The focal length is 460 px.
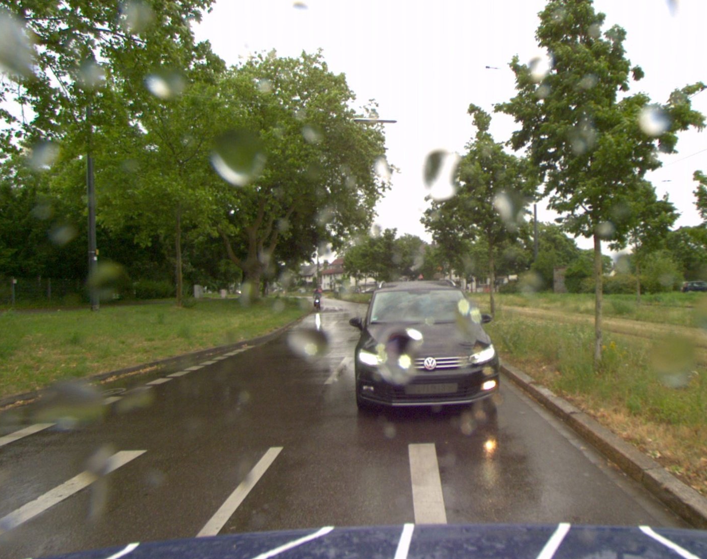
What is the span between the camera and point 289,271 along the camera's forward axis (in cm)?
4482

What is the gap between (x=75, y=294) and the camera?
2814cm

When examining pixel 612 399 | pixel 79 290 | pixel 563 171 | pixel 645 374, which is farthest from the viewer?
pixel 79 290

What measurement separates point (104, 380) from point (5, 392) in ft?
5.02

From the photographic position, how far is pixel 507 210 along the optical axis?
42.9 feet

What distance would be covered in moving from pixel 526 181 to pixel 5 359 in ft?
32.6

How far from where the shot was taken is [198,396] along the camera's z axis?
7.95 metres

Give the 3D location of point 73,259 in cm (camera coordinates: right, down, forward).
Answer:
(-1481, -105, 2711)

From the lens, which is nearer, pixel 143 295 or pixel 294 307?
pixel 294 307

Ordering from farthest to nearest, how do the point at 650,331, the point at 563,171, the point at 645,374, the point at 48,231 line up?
the point at 48,231, the point at 650,331, the point at 563,171, the point at 645,374

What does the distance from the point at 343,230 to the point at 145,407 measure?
2876 centimetres

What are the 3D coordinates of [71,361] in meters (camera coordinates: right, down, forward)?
(-5.66, 1.70, 10.23)

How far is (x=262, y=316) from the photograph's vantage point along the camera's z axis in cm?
2353

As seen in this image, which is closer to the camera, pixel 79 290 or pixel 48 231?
pixel 48 231

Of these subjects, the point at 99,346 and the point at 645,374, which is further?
the point at 99,346

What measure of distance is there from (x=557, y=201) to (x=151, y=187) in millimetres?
16994

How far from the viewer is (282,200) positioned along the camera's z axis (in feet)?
101

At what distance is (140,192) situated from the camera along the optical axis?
19.4 metres

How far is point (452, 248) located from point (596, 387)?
15.3m

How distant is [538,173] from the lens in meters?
7.48

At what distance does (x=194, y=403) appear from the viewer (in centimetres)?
733

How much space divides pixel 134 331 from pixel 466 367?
40.4ft

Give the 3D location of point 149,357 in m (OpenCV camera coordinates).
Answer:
(-4.66, 1.85, 11.49)
